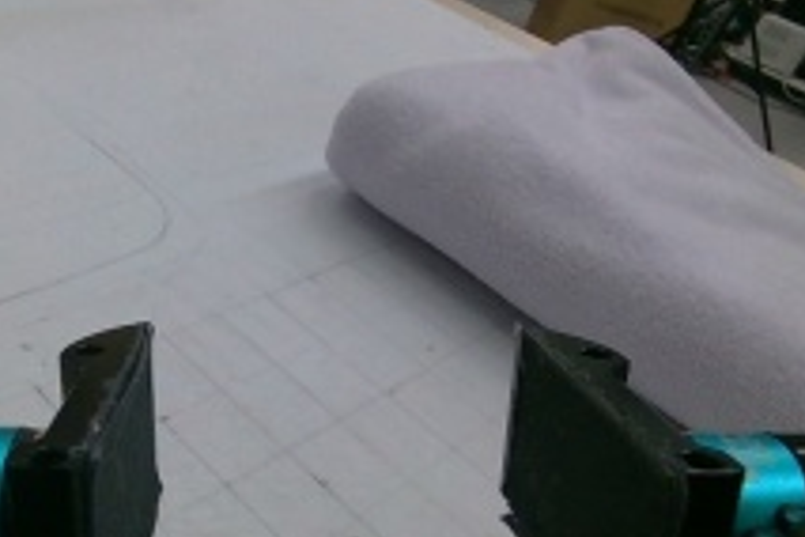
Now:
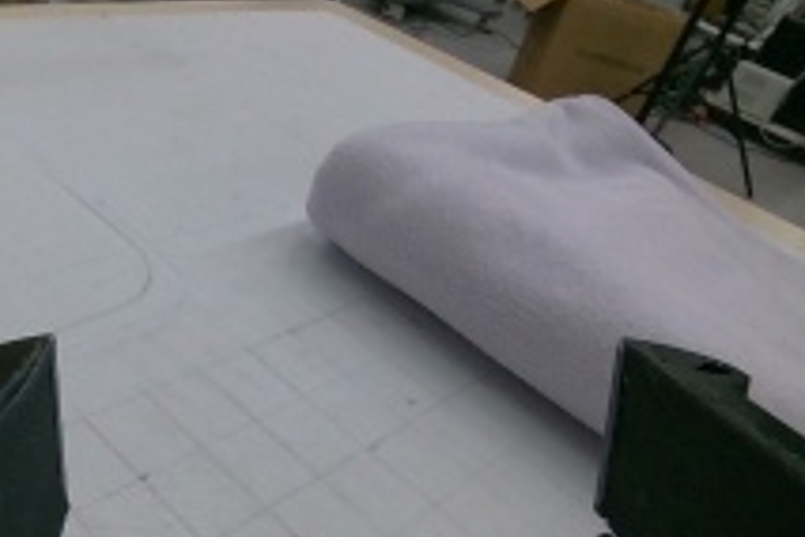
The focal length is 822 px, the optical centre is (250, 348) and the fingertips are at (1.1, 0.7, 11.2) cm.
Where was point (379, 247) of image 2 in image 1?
[400, 195]
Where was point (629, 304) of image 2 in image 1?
[660, 254]
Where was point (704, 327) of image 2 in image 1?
[734, 279]
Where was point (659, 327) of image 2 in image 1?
[691, 277]
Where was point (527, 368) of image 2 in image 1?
[550, 318]
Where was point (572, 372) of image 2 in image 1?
[599, 322]
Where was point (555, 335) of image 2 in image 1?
[582, 285]
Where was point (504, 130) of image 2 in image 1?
[530, 73]
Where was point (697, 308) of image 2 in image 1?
[728, 258]
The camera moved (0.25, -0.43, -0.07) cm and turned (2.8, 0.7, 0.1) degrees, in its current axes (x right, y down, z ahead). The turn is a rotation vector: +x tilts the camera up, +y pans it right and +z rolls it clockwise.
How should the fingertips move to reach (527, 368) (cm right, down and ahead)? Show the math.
In image 1: (550, 318)
Lens distortion: small, but the shift is too small to rely on once the turn is undone
Estimated depth ~ 24.5 cm
Right of the camera = (x - centre x) * depth / focal length = (527 - 250) * 24.5 / 822 = 8.3 cm
Down from the camera = (y - centre y) * depth / focal length = (368 - 348) * 24.5 / 822 = 0.6 cm
From the fingertips = (right, down, depth) - fingertips = (8.3, 0.6, 24.5) - (1.1, 0.7, 11.2) = (7.2, -0.1, 13.3) cm
Is that point where the fingertips would close? no
